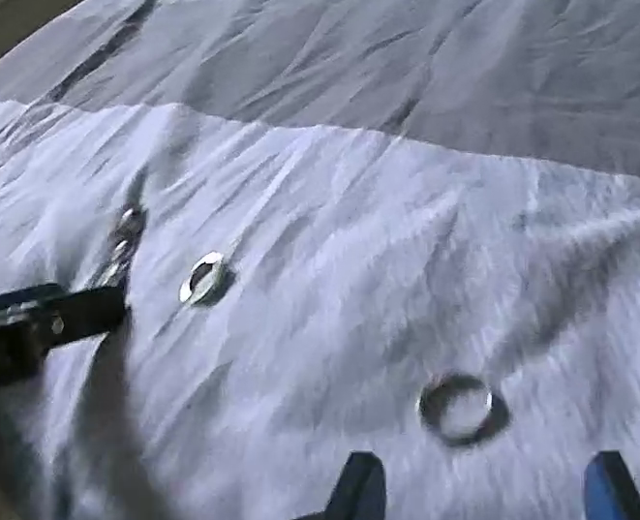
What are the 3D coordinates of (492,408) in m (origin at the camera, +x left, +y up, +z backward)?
(-0.044, -0.038, -0.145)

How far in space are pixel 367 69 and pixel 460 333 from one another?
176 mm

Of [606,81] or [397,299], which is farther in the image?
[606,81]

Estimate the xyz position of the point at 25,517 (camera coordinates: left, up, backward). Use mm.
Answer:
(113, -86, -183)

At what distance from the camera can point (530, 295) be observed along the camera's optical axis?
163 millimetres

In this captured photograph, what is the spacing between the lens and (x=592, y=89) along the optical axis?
221 mm

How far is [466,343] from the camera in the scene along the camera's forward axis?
0.16 m

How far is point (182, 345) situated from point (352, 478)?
114mm

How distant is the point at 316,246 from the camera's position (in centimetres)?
21.2

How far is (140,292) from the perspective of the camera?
238 mm

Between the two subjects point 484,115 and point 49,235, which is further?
point 49,235

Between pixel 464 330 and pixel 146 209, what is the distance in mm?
174

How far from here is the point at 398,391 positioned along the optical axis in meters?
0.16

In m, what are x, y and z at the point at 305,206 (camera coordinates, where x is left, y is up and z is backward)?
(0.006, 0.020, -0.230)

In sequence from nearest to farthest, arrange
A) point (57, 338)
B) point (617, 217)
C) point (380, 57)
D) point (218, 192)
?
point (617, 217)
point (57, 338)
point (218, 192)
point (380, 57)

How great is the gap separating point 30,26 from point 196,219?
1269 millimetres

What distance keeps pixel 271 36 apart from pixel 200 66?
0.05 metres

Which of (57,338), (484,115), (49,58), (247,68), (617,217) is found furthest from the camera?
(49,58)

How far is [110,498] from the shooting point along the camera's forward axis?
0.18 m

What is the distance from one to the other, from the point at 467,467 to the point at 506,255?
0.07 m

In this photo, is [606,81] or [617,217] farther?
[606,81]

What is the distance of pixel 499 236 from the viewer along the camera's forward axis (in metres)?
0.18

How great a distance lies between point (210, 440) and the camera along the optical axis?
0.575ft
